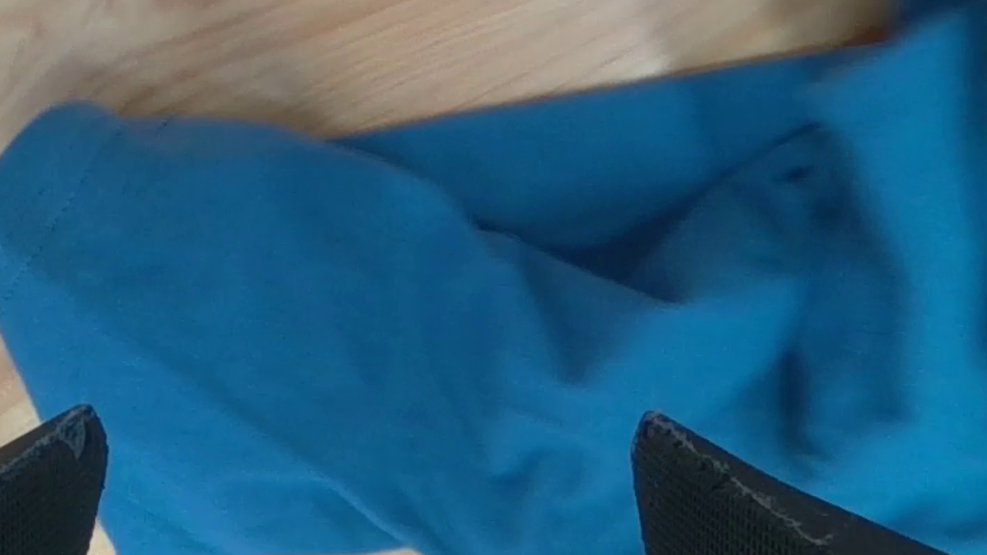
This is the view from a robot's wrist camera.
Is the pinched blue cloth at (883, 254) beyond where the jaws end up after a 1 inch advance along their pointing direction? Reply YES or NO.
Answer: YES
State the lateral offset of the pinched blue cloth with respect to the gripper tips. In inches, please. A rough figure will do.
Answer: right by 4
